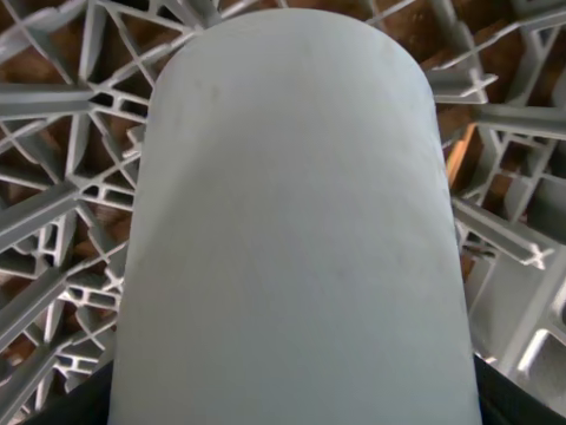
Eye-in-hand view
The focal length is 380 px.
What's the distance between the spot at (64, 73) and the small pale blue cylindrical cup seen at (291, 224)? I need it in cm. 18.9
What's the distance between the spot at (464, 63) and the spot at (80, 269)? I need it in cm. 24.8
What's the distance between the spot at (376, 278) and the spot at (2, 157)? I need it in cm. 23.0
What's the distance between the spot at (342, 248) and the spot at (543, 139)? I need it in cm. 21.9
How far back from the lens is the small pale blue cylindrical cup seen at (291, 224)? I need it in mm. 61
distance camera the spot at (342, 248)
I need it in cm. 6.1
